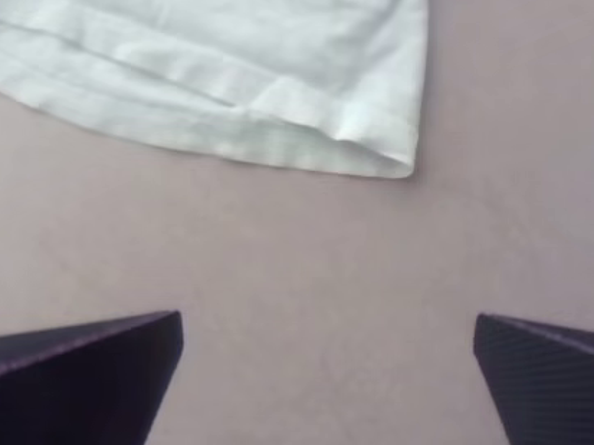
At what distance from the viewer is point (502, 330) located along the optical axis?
93mm

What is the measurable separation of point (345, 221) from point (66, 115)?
147 millimetres

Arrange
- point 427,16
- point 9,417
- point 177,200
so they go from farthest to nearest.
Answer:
point 427,16 → point 177,200 → point 9,417

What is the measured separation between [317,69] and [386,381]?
0.538ft

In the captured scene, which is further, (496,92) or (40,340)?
(496,92)

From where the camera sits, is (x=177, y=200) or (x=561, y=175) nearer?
(x=177, y=200)

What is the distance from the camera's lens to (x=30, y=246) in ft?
0.697

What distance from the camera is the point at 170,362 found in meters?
0.103

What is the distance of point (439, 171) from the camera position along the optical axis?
0.841ft

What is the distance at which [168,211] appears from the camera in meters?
0.227

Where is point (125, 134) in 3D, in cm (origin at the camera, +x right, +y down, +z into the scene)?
(-8.2, -4.1, 22.4)

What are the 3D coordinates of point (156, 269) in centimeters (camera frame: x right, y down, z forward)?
(-6.6, 2.2, 22.5)

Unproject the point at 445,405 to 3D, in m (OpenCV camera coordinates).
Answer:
(0.080, 0.101, 0.251)

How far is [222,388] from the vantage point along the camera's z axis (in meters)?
0.228

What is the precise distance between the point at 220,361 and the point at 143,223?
0.074 meters

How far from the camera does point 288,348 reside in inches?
9.26

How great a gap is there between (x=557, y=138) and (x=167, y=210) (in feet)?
0.760

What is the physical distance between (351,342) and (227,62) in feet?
0.499

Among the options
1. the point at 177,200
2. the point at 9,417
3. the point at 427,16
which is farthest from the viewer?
the point at 427,16

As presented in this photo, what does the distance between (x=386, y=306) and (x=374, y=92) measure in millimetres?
111

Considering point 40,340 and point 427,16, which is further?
point 427,16

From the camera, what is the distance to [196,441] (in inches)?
8.80

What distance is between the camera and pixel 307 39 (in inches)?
9.60
